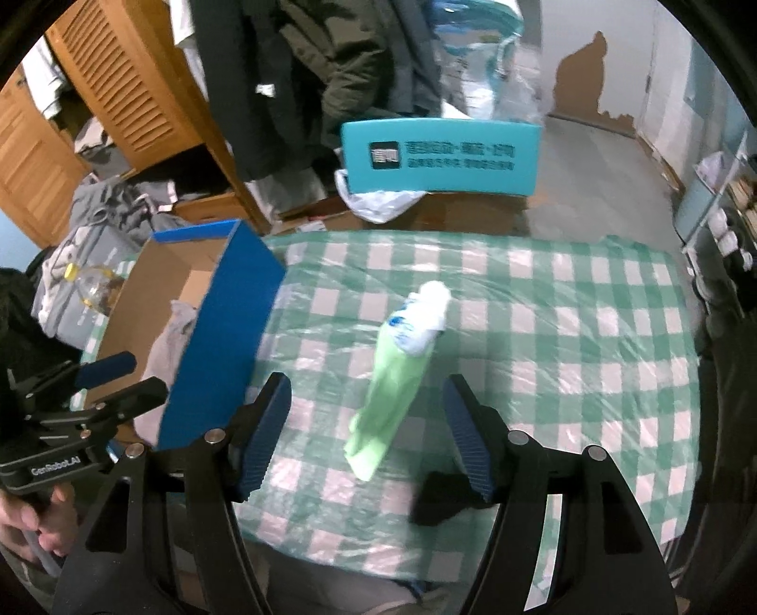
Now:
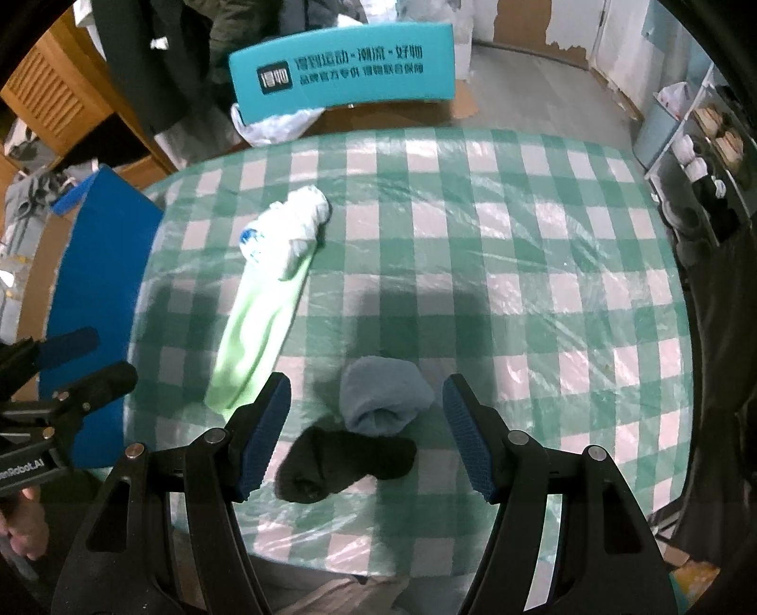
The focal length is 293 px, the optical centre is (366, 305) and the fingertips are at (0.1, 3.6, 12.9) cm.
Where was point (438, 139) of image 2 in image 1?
[533, 249]
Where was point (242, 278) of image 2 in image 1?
[377, 351]
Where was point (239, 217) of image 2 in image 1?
[367, 293]
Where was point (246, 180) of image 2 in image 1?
[373, 261]
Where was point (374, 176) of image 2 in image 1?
[484, 277]
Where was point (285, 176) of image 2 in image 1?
[410, 264]
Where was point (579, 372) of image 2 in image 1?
[615, 436]
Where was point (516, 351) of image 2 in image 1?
[574, 420]
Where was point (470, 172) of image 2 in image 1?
[554, 280]
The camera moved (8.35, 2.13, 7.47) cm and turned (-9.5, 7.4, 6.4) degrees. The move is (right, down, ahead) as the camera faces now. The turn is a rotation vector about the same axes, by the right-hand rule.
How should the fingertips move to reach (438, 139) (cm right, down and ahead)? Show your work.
Same point in image 1: (533, 249)
Lens distortion: too large to triangulate
Depth by eye: about 25.1 cm
Right of the camera: about 7.2 cm
Down from the camera: about -16.6 cm
From the fingertips = (right, down, depth) - fingertips = (7.2, -16.6, 25.1) - (0.1, 3.6, 12.9) = (7.1, -20.2, 12.2) cm
Between the fingers? no
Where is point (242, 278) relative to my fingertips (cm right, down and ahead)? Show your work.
Same point in image 1: (377, 351)
Lens distortion: too large to triangulate
Depth by eye: about 24.3 cm
Right of the camera: about -11.0 cm
Down from the camera: about -2.4 cm
From the fingertips = (right, down, depth) - fingertips = (-11.0, -2.4, 24.3) - (0.1, 3.6, 12.9) = (-11.1, -6.0, 11.4) cm
Between the fingers? no
